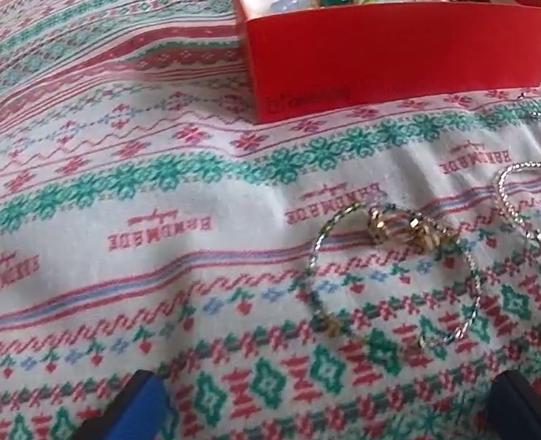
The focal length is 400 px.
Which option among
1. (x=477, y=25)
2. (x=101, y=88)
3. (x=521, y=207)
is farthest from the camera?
(x=101, y=88)

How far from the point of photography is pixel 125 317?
0.414 feet

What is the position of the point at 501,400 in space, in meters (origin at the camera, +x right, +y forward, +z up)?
(0.059, 0.082, -0.046)

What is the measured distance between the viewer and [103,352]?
11.9 centimetres

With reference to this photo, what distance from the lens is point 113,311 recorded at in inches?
5.02

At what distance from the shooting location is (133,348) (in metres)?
0.119

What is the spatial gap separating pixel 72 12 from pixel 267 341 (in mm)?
390

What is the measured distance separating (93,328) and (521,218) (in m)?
0.165

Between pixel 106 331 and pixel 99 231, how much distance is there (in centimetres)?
3.9

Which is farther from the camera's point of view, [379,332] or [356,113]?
[356,113]

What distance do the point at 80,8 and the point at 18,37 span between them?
0.242 feet

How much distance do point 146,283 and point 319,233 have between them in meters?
0.064

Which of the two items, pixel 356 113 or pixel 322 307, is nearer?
pixel 322 307

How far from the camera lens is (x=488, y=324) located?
0.366 feet

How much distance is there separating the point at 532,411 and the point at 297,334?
0.070 m

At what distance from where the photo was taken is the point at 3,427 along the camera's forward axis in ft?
0.331

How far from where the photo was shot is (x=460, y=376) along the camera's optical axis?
9.9cm

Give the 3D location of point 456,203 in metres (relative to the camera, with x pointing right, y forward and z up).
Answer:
(0.073, 0.146, 0.008)

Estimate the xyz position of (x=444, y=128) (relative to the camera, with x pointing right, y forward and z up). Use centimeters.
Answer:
(7.9, 16.9, 4.4)

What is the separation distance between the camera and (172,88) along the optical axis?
0.653 feet

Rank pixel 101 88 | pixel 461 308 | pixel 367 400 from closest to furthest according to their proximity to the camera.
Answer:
pixel 367 400 → pixel 461 308 → pixel 101 88

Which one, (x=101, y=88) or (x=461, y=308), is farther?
(x=101, y=88)

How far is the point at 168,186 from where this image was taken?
15.2 cm
